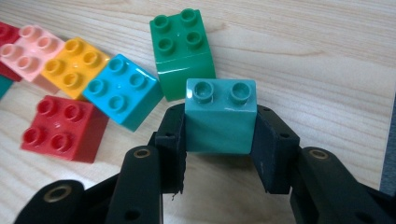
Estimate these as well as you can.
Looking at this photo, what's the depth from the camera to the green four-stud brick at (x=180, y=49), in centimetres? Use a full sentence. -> From the viewpoint of this photo, the green four-stud brick at (x=180, y=49) is 11.4 centimetres away.
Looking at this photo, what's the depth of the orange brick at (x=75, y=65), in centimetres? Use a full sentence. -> From the viewpoint of this photo, the orange brick at (x=75, y=65) is 11.9 centimetres away.
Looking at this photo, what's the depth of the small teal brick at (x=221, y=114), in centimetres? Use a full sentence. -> From the viewpoint of this photo, the small teal brick at (x=221, y=114) is 7.9 centimetres away.
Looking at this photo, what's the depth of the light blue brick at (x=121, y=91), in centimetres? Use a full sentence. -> From the viewpoint of this photo, the light blue brick at (x=121, y=91) is 11.1 centimetres away.
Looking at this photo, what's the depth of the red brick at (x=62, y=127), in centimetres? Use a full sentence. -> From the viewpoint of this photo, the red brick at (x=62, y=127) is 10.7 centimetres away.
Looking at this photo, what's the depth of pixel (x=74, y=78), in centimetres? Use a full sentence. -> From the viewpoint of this photo, pixel (x=74, y=78) is 11.8 centimetres away.
